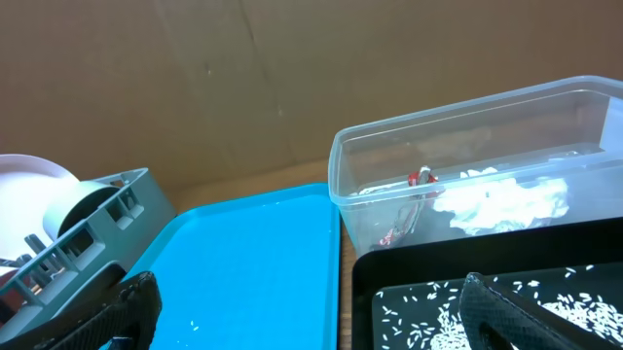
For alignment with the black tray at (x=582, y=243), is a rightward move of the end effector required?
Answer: Yes
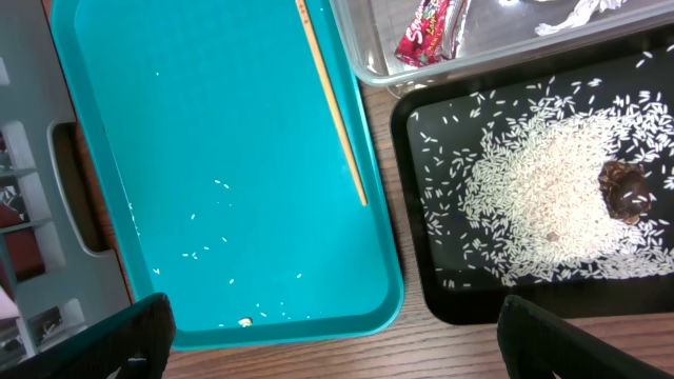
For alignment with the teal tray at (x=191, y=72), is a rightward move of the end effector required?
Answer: No
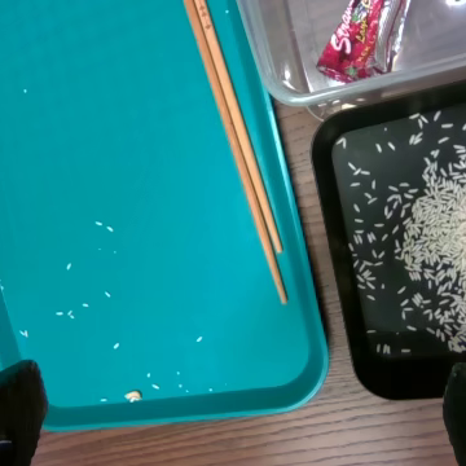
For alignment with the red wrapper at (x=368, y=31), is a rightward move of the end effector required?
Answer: Yes
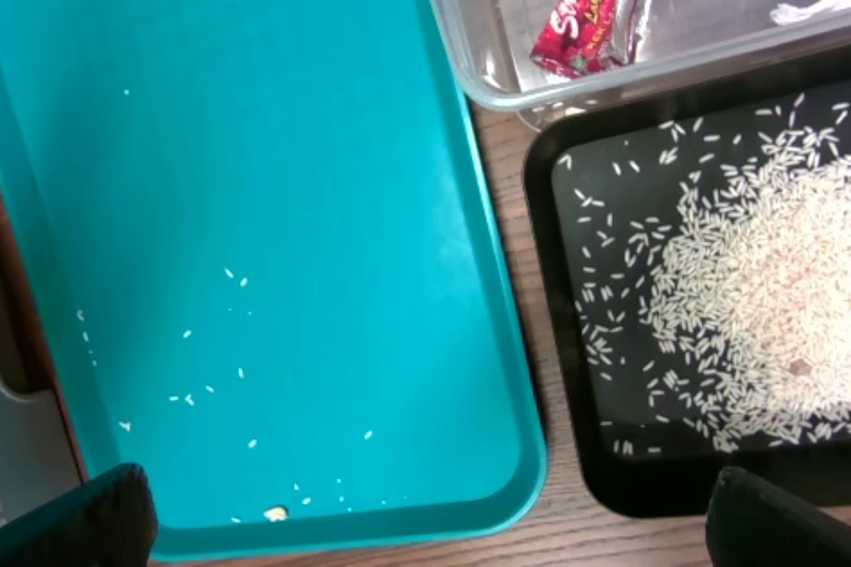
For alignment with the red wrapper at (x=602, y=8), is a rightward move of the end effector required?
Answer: Yes
